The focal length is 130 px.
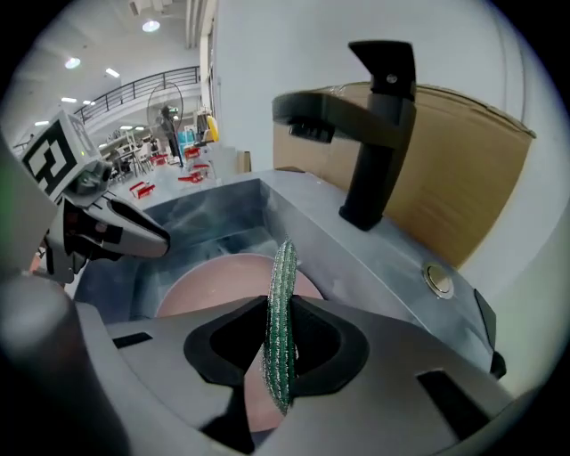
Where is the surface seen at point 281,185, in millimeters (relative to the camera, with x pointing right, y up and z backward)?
(-3, 82, -249)

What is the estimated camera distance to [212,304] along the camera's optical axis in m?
0.20

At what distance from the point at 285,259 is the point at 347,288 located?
3.48 inches

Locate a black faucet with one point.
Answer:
(378, 134)

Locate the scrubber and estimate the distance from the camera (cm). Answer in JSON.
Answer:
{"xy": [282, 304], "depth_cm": 9.8}

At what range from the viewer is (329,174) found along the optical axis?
289 mm

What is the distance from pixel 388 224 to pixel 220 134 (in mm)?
1852

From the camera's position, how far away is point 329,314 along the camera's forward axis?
0.222 feet

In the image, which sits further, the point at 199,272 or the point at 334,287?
the point at 199,272

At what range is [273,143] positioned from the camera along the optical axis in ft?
1.49

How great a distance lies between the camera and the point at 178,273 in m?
0.22

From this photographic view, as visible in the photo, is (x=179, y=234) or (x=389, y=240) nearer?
(x=389, y=240)

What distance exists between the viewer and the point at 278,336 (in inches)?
3.20

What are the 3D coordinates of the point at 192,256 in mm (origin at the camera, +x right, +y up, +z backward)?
(-196, -60, -257)

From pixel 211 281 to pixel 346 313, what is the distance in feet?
0.74

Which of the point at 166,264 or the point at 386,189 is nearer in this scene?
the point at 386,189

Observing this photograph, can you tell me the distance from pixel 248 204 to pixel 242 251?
0.352 ft

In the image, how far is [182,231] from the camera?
0.25 metres

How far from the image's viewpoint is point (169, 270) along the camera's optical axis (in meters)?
0.22

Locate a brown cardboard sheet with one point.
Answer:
[463, 170]
